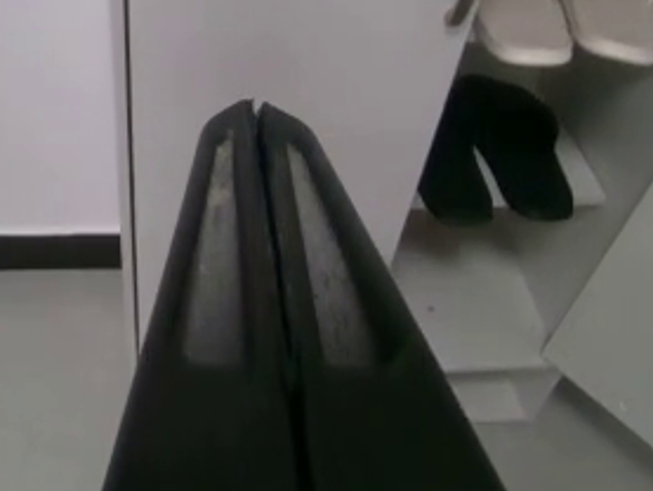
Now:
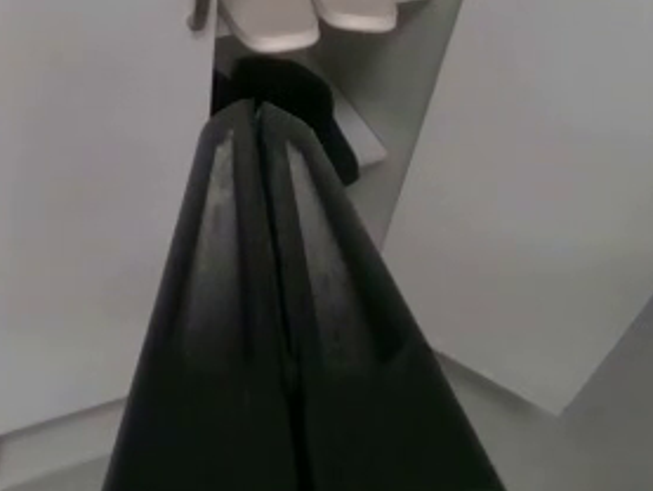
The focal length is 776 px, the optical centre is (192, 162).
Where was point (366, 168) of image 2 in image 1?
[581, 209]
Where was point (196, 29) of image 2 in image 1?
[453, 25]
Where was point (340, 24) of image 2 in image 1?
[596, 50]
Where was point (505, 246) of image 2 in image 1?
out of view
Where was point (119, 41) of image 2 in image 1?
[375, 23]
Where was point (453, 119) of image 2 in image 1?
out of view
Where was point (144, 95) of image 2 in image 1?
[385, 82]
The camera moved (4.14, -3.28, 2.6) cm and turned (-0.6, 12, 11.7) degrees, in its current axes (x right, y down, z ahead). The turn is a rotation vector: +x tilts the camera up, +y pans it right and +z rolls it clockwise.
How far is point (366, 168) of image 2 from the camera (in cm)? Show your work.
In image 1: (581, 209)
Lens distortion: small
Corrected for the turn = (581, 209) rotated by (0.6, -12, -11.7) degrees = (396, 140)
Shift in x = 396 - 366 = 30 px
Pixels from centre = 396 - 192 = 204 px
Depth = (focal length * move right - pixels from centre * move ahead) / shift = (776 * 4.14 - 204 * 2.6) / 30 = (3212.64 - 530.4) / 30 = 2682.24 / 30 = 89.4 cm
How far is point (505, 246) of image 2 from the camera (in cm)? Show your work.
In image 1: out of view, so can't triangulate
Estimated depth ≈ 77.0 cm
